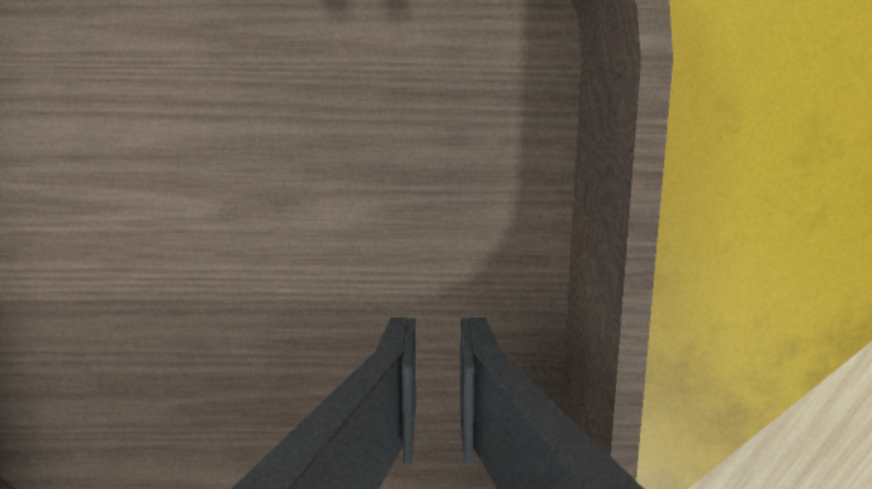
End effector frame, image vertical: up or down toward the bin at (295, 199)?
up

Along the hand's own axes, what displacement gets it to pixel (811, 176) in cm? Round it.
12 cm to the right, 3 cm up, 8 cm forward

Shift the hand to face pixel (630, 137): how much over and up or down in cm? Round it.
5 cm to the right, 5 cm up

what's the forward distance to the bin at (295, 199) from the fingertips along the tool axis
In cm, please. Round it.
7 cm

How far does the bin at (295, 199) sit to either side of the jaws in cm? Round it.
5 cm to the left

